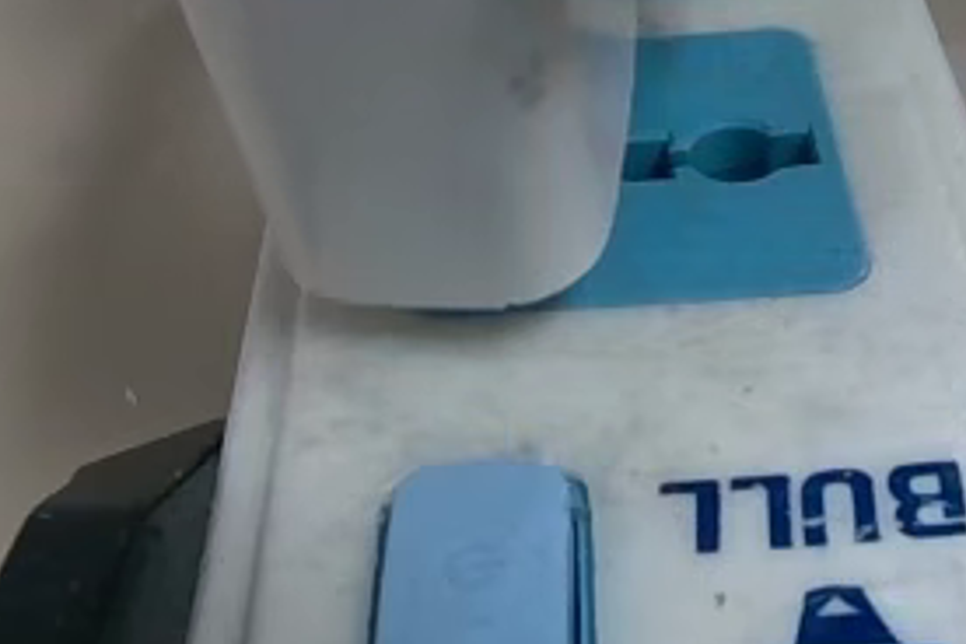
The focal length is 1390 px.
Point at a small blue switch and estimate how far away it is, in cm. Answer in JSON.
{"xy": [477, 617], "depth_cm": 7.5}
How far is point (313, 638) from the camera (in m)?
0.079
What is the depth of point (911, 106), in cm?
10.8
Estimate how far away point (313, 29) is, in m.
0.068
